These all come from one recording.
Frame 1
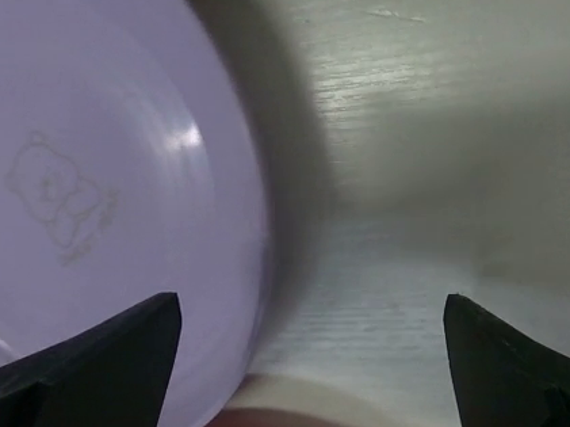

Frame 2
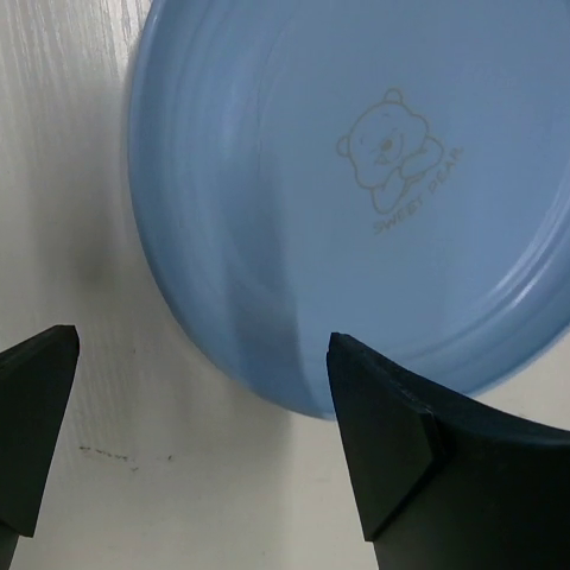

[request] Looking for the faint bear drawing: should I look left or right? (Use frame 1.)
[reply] left
